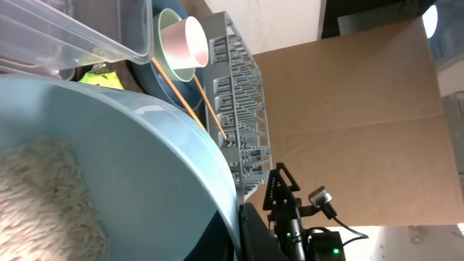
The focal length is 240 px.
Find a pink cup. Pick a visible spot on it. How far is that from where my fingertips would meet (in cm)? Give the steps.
Where the fingertips would meet: at (231, 214), depth ≈ 9.5 cm
Pink cup: at (184, 40), depth ≈ 33.7 cm
Ahead = object depth - fingertip depth = 33.7 - 9.5 = 24.2 cm
Right of the fingertips ≈ -6.9 cm
Down from the fingertips ≈ -16.3 cm
Distance = √(ahead² + right² + down²) = √(24.2² + (-6.9)² + (-16.3)²) = 30.0 cm
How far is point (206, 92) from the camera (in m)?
0.534
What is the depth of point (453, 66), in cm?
203.5
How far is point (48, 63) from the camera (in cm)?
21.9
